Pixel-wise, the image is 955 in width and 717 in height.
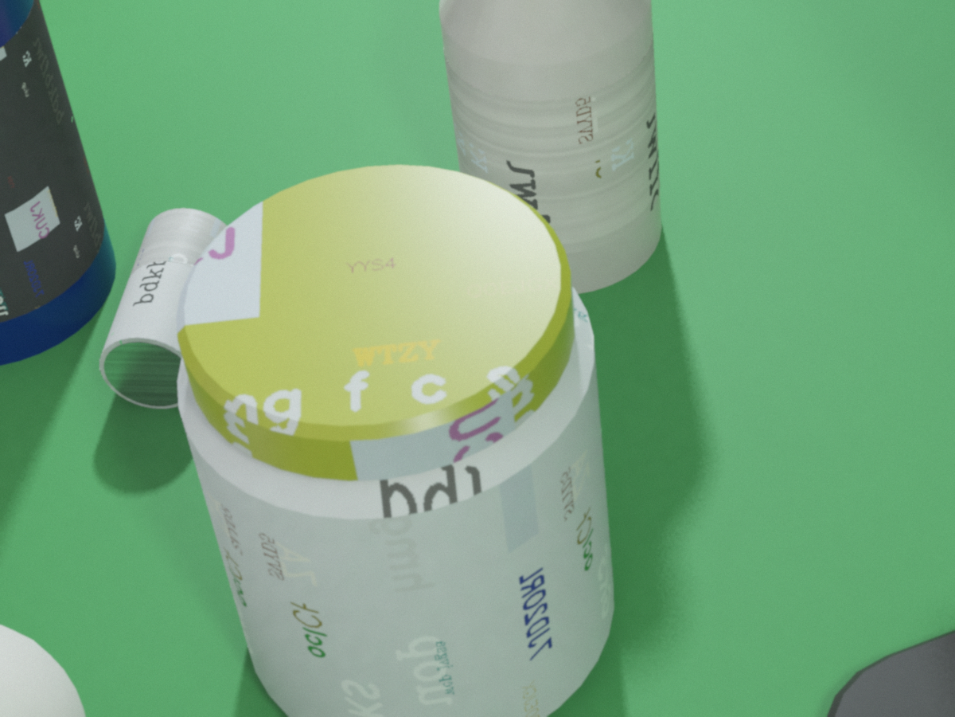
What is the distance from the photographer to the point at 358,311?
397 mm

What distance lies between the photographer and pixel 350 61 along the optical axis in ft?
2.074

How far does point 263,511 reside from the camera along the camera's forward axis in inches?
15.54

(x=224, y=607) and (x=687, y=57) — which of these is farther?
(x=687, y=57)

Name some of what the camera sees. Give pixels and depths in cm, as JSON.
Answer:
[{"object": "battery", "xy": [152, 309], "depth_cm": 52.2}]

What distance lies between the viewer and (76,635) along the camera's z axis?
48.3cm

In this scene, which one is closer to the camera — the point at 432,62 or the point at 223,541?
the point at 223,541

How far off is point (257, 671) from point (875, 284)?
0.642ft

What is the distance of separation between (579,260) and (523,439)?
0.155 m

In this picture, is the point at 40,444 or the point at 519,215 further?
the point at 40,444

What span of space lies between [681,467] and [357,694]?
0.373ft

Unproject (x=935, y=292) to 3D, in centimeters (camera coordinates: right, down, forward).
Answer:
(12.0, -1.7, 53.6)

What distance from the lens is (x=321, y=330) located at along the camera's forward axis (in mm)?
395

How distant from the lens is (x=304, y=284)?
1.327ft

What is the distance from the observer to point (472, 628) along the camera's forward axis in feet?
1.357

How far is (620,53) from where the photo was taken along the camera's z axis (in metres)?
0.501

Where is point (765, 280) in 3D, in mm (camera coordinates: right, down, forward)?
(77, -21, 545)

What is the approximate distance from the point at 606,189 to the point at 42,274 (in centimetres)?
14.9
